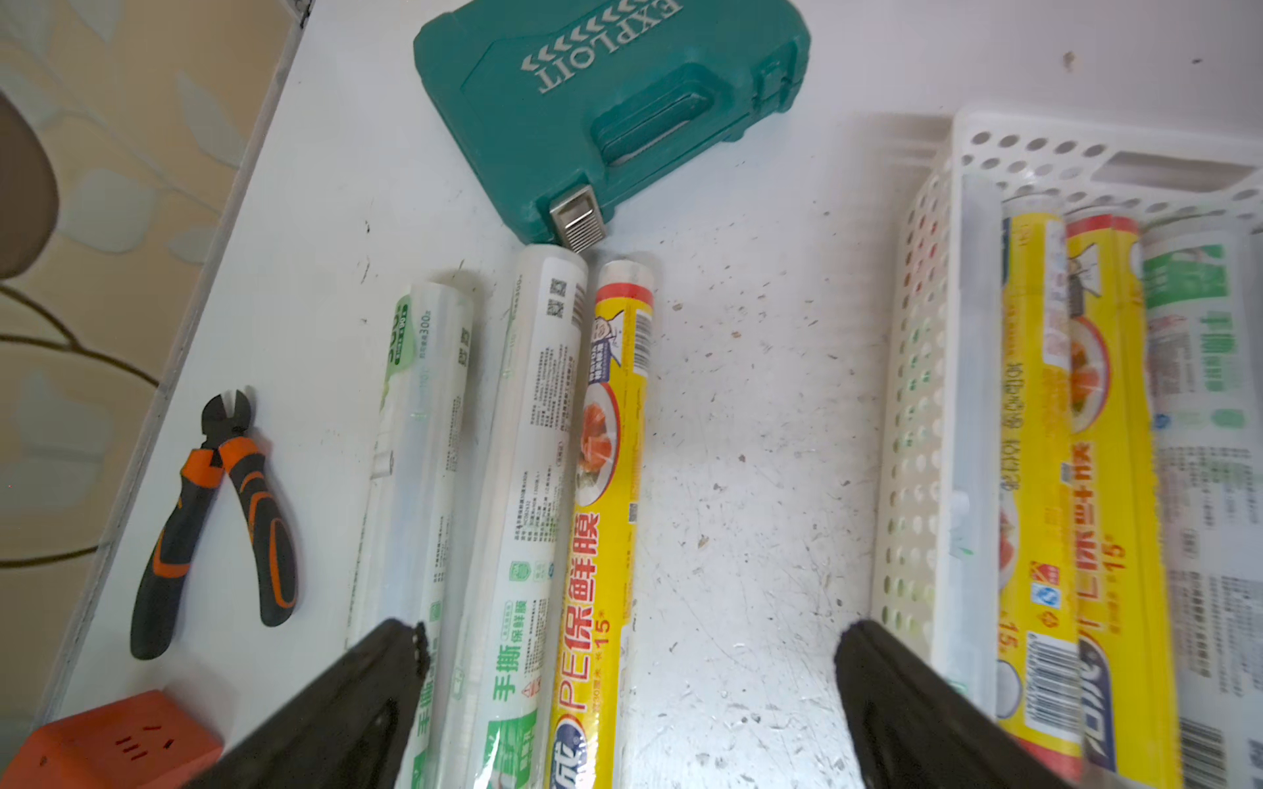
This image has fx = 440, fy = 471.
Could you figure out which of the green tool case and the barcode seen at column 1054, row 699 is farther away?
Answer:
The green tool case
Would a 0.06 m slot accommodate the barcode seen at column 1054, row 699 widthwise? Return a boolean.
Answer:
True
